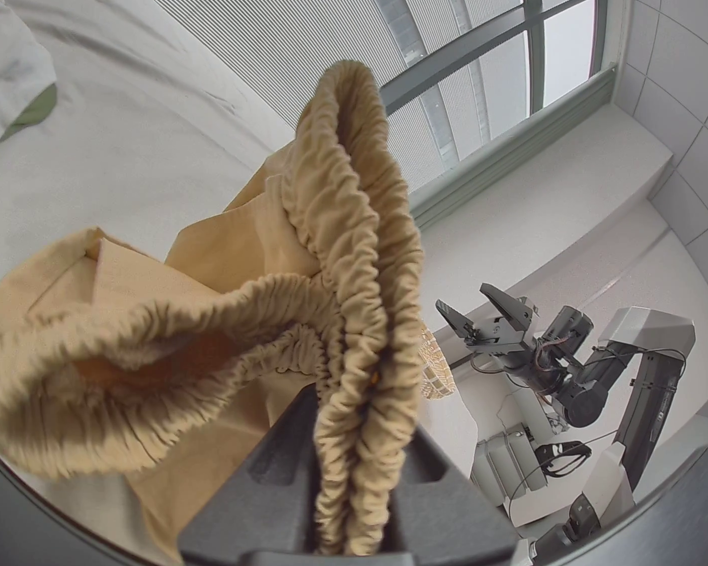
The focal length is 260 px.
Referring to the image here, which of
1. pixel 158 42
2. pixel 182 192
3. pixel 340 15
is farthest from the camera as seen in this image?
pixel 340 15

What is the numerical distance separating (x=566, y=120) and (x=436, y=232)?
1.506 m

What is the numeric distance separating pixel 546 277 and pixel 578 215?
0.549 metres

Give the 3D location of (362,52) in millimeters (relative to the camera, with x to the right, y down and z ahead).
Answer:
(53, -1080, 949)

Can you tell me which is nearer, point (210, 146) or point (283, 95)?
point (210, 146)

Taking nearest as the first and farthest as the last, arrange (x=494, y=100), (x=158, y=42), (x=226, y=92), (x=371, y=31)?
1. (x=158, y=42)
2. (x=226, y=92)
3. (x=371, y=31)
4. (x=494, y=100)

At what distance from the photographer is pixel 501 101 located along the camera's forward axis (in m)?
1.374

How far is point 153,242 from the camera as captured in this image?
0.666 feet

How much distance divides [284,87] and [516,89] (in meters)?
1.560

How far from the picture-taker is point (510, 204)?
5.943 ft

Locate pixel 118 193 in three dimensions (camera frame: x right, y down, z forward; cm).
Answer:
(-22.2, -7.8, 18.1)

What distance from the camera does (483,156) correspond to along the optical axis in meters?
1.582

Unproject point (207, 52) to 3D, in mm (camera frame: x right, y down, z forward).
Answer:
(-474, -733, 567)

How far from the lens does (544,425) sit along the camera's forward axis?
5.652 ft

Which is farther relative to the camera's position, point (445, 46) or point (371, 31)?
point (445, 46)

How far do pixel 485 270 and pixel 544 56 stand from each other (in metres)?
1.627

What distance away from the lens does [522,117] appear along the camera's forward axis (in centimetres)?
156.8

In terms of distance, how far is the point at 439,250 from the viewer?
6.571 feet

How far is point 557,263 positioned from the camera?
1.720 metres

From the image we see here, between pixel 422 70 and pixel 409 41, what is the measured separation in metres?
0.168

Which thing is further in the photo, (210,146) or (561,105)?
(561,105)

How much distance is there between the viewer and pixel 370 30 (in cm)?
86.1

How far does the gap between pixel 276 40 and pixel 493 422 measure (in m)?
3.126
